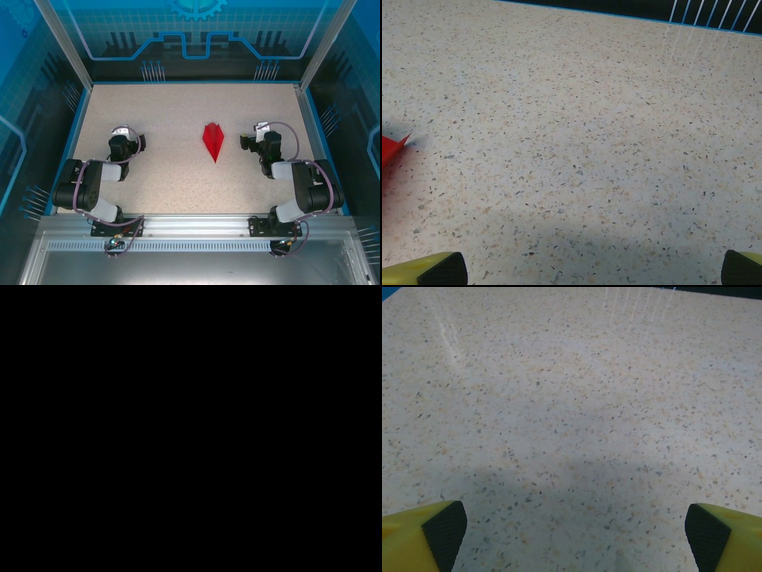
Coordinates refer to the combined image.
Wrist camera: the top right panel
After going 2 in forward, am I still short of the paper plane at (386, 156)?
yes
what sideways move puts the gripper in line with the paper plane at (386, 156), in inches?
left: 5.8
